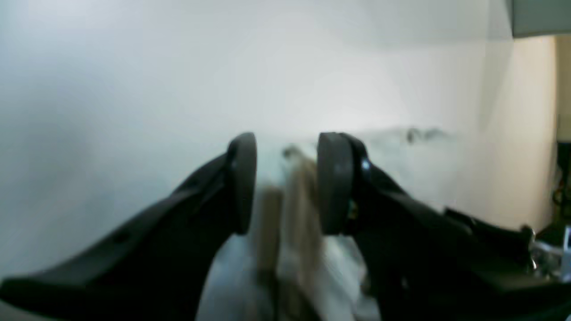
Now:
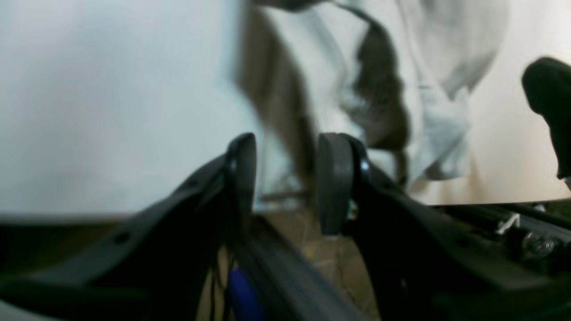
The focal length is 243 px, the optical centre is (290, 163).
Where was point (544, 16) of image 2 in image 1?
[494, 118]
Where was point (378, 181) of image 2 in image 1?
on the gripper
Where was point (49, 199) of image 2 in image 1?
out of view
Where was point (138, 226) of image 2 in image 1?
on the gripper
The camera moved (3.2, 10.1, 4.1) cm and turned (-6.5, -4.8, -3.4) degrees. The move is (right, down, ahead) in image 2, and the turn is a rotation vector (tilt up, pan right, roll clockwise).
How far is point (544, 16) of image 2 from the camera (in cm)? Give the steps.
In image 1: (494, 118)
Lens distortion: too large to triangulate
Depth ≈ 31.3 cm
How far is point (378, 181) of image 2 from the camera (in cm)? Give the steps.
In image 1: it moves with the camera, so can't triangulate
Depth ≈ 8.3 cm
